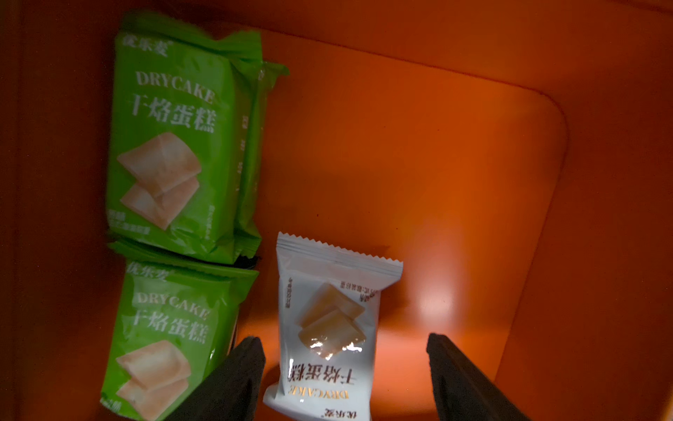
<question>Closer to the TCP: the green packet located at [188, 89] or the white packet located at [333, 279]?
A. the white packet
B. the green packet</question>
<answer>A</answer>
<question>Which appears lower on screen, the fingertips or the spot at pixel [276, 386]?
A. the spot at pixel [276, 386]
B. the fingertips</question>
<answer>A</answer>
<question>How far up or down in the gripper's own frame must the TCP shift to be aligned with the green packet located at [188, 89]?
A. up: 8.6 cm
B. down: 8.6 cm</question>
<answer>A</answer>
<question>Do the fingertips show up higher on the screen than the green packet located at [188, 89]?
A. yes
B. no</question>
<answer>B</answer>
